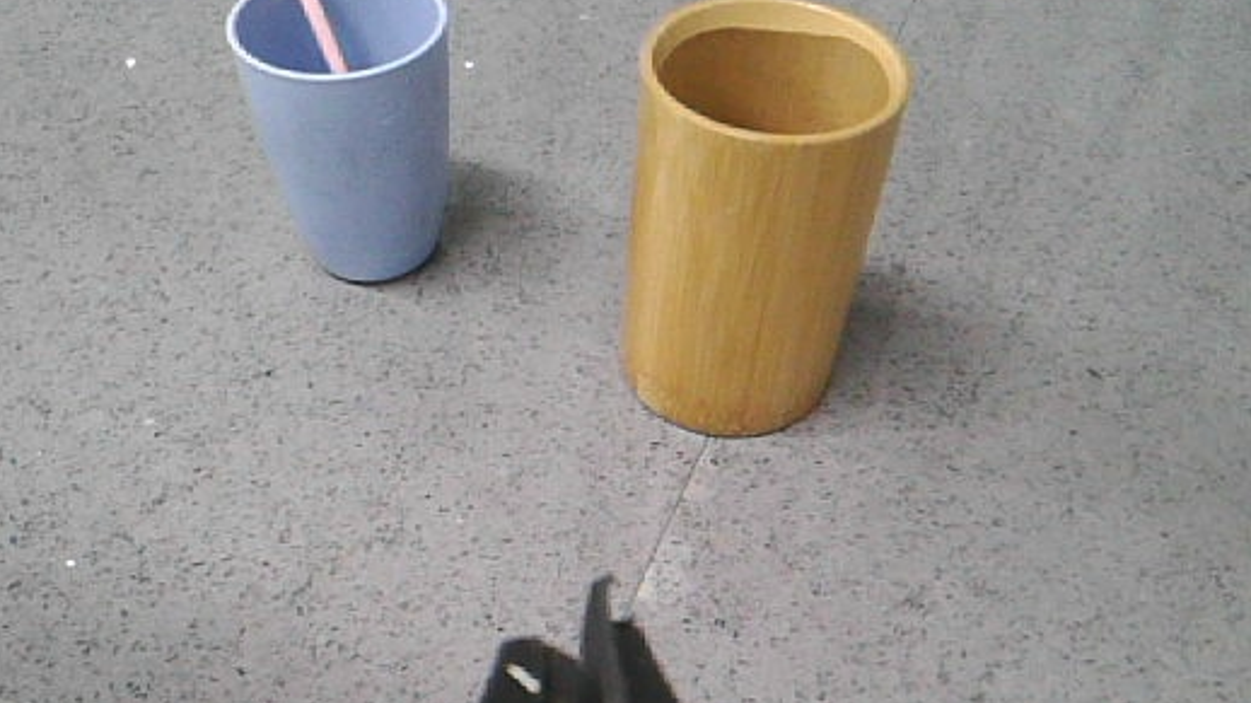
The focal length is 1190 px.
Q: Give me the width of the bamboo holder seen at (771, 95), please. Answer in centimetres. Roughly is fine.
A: ~8 centimetres
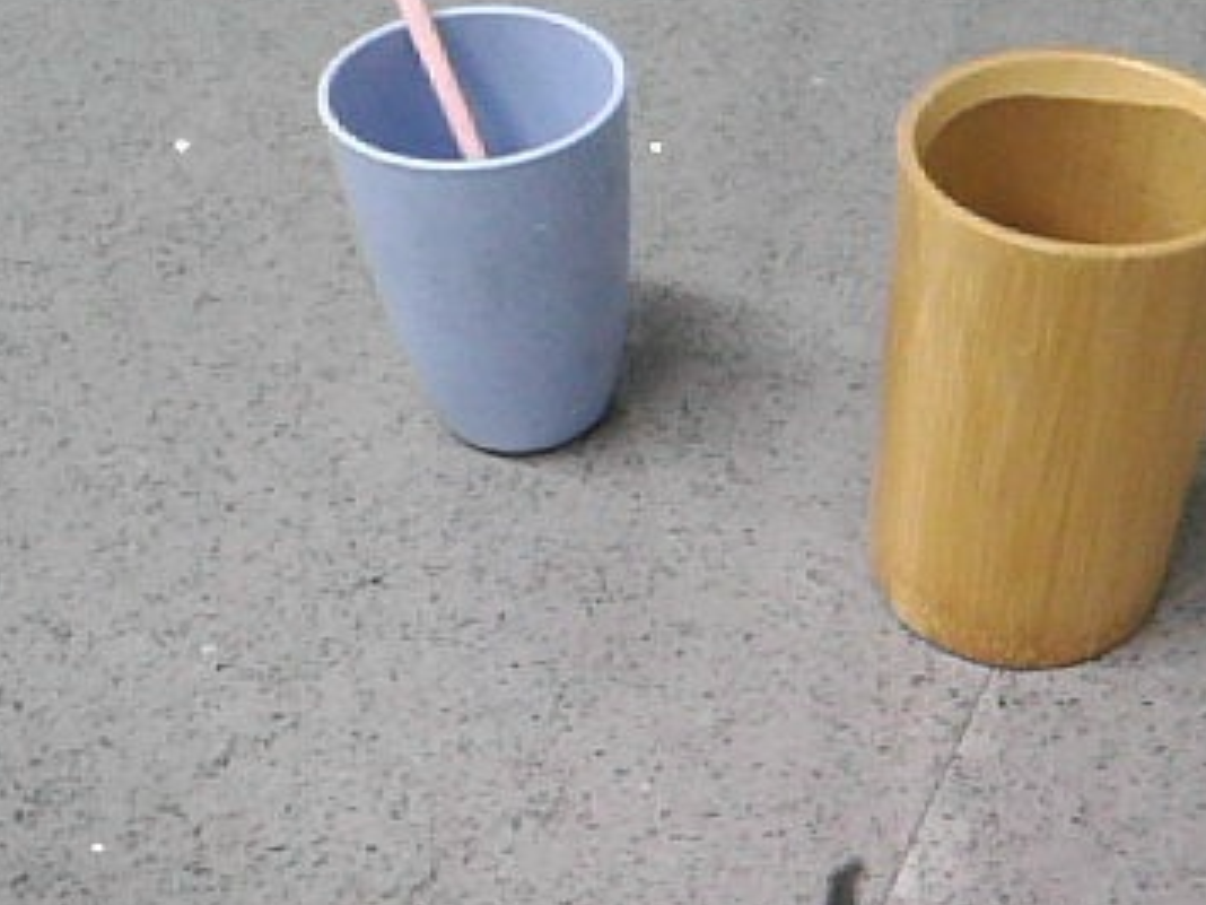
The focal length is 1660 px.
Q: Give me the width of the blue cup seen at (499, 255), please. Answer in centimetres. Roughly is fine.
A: ~7 centimetres
